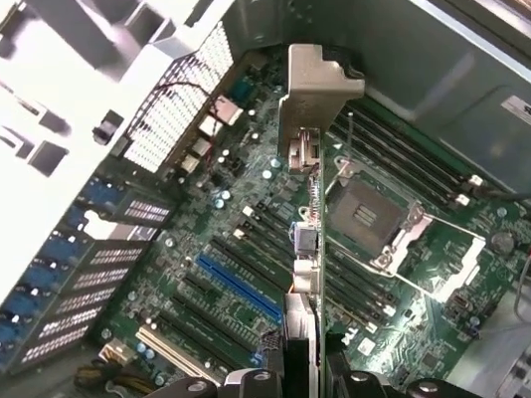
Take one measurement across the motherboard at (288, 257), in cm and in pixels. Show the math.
Actual span ~ 29.2 cm
Edges: (180, 191), (457, 361)
Span in pixels = sqrt((457 - 180)**2 + (361 - 191)**2) = 325 px
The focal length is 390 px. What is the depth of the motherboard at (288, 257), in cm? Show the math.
Distance from the camera = focal length * actual span / span in pixels = 390 * 29.2 / 325 = 35.0 cm
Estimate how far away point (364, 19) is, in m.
0.259
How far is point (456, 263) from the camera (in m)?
0.349
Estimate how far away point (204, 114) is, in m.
0.327
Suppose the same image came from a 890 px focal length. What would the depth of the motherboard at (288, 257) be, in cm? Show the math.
Distance from the camera = focal length * actual span / span in pixels = 890 * 29.2 / 325 = 80.0 cm
